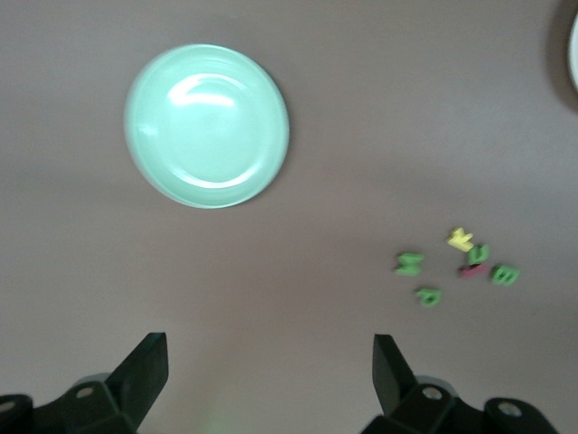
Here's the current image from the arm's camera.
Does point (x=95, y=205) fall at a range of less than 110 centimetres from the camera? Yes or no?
yes
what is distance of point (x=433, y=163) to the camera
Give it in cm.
47.0
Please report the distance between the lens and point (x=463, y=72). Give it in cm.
43.9
